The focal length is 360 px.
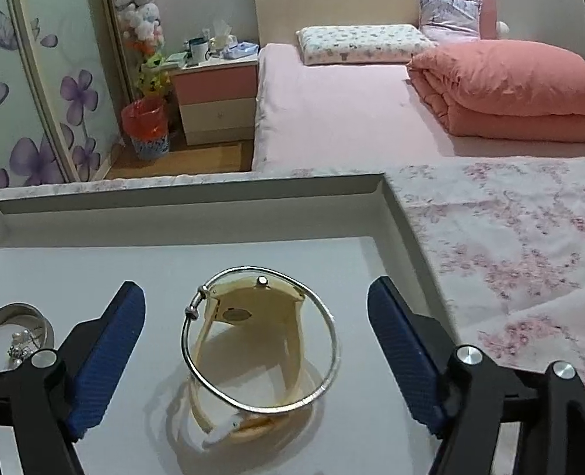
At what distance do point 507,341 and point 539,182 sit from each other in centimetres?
18.8

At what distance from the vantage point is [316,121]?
1079mm

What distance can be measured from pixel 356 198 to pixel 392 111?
38.90 inches

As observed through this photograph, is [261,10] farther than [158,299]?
Yes

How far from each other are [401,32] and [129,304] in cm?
189.7

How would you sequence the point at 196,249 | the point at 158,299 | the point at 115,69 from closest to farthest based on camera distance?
the point at 158,299 < the point at 196,249 < the point at 115,69

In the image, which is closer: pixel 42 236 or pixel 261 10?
pixel 42 236

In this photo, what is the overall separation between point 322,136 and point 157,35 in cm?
131.1

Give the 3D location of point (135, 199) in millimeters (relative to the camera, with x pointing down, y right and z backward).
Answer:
(-26, -114, -242)

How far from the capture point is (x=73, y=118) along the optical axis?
4.586 feet

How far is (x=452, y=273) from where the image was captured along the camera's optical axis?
0.700ft

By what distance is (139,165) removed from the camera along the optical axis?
1784mm

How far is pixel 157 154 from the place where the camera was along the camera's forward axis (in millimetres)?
1817

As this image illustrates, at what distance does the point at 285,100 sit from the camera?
1211mm

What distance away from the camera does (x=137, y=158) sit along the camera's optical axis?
6.049 ft

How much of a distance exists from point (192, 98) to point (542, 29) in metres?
2.386

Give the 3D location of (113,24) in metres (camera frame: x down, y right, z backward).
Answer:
(-1.248, -1.051, -1.667)

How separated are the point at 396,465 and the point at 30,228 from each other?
305 millimetres

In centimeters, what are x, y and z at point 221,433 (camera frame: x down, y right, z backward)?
(7.9, -2.6, -12.7)

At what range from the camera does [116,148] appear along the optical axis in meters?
1.879

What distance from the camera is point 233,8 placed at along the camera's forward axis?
67.01 inches

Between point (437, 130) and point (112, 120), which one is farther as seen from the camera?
point (112, 120)

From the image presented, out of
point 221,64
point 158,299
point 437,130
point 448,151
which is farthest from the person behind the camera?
point 221,64
